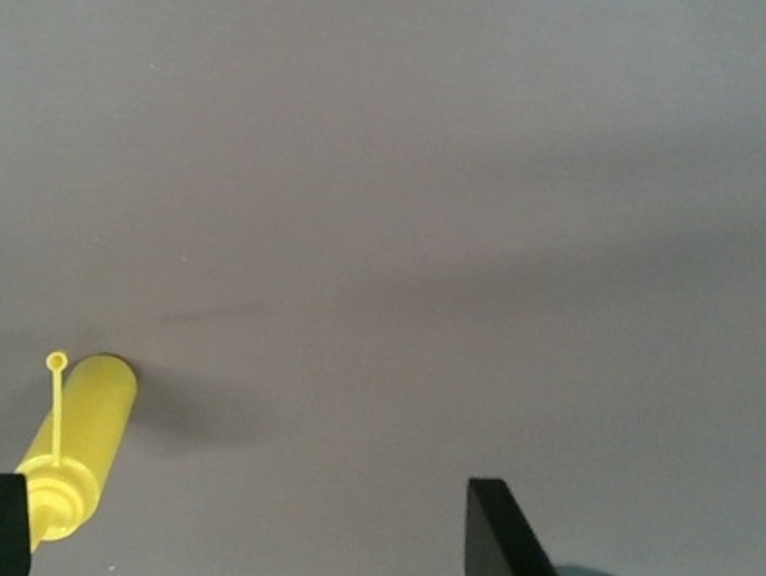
Question: Is the yellow squeeze bottle at pixel x=110, y=388 left or right of the robot hand?
Answer: left

Question: tcp to the yellow squeeze bottle at pixel x=110, y=388 along the approach axis, how far
(Unit: mm)
Answer: 297 mm

